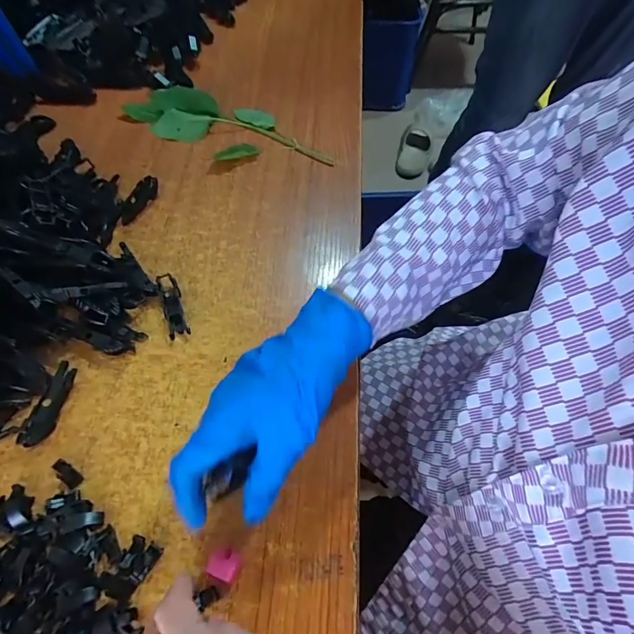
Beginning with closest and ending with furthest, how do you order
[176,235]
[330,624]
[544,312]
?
[544,312], [330,624], [176,235]

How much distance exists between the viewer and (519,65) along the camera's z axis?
673 mm

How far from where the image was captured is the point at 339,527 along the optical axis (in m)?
0.304

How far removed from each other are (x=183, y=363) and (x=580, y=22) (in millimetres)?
794

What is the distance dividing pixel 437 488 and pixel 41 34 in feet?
2.630

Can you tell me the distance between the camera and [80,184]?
46.1 cm

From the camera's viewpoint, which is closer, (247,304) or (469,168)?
(469,168)

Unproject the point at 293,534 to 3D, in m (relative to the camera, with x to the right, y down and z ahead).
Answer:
(-0.018, 0.167, 0.301)

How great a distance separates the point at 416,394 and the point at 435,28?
4.587ft

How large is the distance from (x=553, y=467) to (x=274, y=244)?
13.23 inches

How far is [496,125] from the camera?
0.791m

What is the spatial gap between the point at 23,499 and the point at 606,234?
1.445ft

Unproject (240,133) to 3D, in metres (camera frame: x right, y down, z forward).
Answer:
(-0.105, -0.251, 0.534)

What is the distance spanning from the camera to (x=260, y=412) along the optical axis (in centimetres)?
24.7

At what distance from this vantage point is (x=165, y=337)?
0.384 metres

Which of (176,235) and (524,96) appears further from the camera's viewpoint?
(524,96)

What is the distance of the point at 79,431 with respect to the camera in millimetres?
339

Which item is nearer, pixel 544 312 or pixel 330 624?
pixel 544 312

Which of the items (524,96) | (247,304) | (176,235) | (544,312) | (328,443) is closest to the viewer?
(544,312)

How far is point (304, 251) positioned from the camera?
444 mm

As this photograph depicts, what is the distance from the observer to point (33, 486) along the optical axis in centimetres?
31.7

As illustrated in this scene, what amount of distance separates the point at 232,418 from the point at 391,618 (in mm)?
275

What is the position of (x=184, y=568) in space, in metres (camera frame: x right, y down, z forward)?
(-0.098, 0.186, 0.289)
